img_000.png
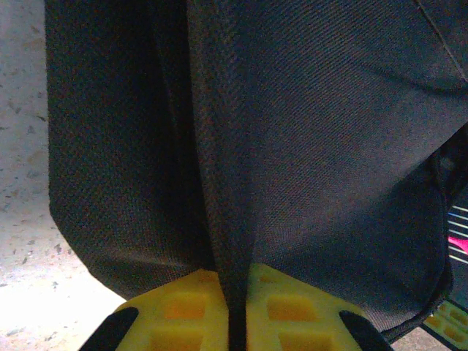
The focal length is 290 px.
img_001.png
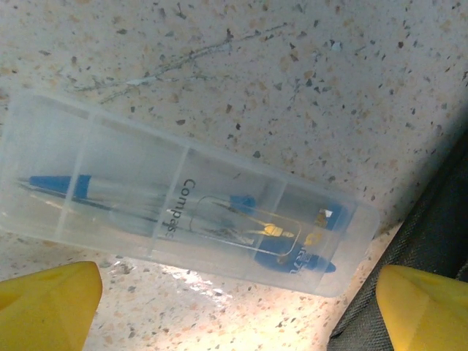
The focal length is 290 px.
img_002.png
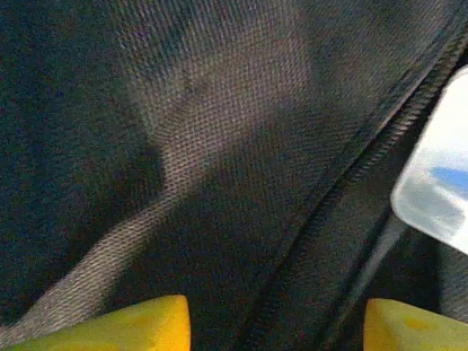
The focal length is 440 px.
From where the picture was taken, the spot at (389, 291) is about 12cm away.
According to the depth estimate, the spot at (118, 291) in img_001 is 11cm from the camera.
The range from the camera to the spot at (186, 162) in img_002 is 10cm.
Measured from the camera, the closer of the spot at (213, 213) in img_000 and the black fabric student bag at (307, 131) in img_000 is the spot at (213, 213) in img_000.
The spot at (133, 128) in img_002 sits 10cm from the camera.
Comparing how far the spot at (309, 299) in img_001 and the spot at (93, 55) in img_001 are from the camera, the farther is the spot at (309, 299) in img_001.
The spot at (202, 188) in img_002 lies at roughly 11cm from the camera.
